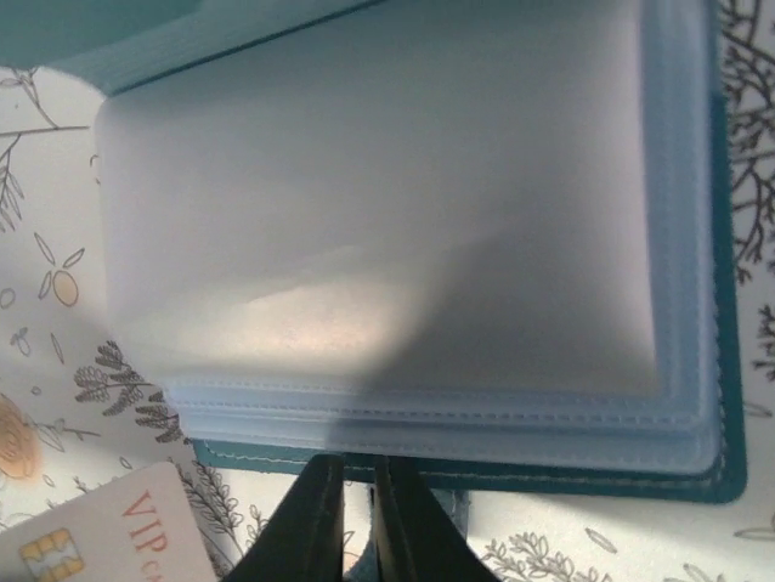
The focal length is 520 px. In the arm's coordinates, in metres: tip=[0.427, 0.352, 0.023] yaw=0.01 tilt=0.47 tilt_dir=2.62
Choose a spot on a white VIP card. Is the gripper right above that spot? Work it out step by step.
White VIP card: at (119, 535)
Spot straight below the gripper: (372, 473)
Gap right in the image ≈ -0.052 m
Gap up in the image ≈ -0.018 m
Image right, in the arm's axes = (cos(yaw), sin(yaw)) = (cos(0.01), sin(0.01)) = (1.000, 0.010)
Image up, in the arm's axes = (-sin(yaw), cos(yaw)) = (-0.010, 1.000)
Move = gap right * image right + gap up * image up = -0.052 * (1.000, 0.010) + (-0.018) * (-0.010, 1.000) = (-0.052, -0.019) m
New position = tip + move = (0.427, 0.352) + (-0.052, -0.019) = (0.375, 0.333) m
Distance to move = sqrt((-0.052)^2 + (-0.019)^2) = 0.055 m
Lined up (within 0.02 m)? 0.055 >= 0.02, so no
